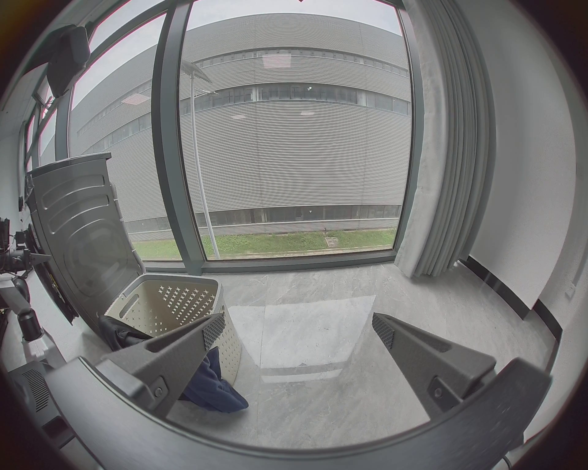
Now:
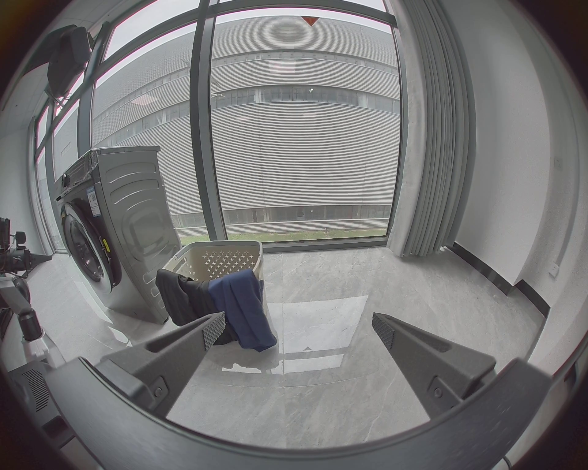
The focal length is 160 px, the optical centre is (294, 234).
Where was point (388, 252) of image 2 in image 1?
[395, 270]
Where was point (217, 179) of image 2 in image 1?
[188, 186]
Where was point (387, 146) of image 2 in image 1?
[396, 141]
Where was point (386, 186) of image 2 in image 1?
[395, 191]
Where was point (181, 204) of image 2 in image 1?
[151, 215]
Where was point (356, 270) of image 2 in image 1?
[357, 299]
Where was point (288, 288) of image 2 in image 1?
[271, 325]
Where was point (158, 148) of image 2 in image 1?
[109, 154]
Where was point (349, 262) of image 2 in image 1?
[349, 287]
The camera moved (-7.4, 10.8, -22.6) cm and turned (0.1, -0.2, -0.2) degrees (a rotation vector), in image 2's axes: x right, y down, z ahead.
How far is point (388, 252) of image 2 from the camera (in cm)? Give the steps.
Match in image 1: (395, 270)
Lens distortion: too large to triangulate
Depth by eye ≈ 119.3 cm
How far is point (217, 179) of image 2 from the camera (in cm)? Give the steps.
Match in image 1: (188, 186)
Lens distortion: too large to triangulate
Depth by eye ≈ 105.7 cm
